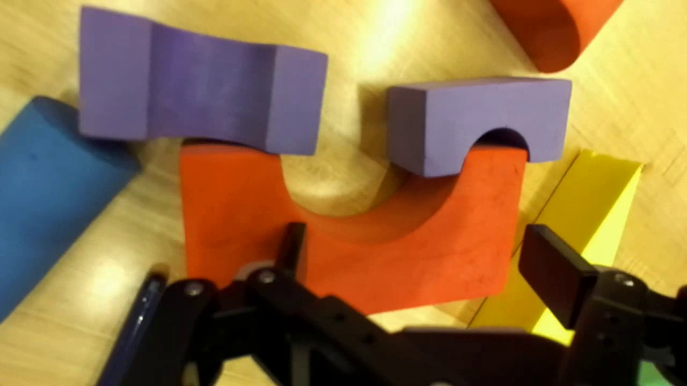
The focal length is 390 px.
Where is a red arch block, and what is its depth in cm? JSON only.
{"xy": [225, 214], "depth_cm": 14.4}
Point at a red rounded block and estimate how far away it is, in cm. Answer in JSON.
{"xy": [558, 31], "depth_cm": 17.8}
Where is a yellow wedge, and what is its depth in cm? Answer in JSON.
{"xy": [585, 203], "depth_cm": 20.8}
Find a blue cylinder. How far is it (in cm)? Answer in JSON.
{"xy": [49, 198], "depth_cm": 12.8}
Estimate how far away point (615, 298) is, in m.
0.106
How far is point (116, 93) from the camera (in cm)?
12.0
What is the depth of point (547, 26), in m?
0.180
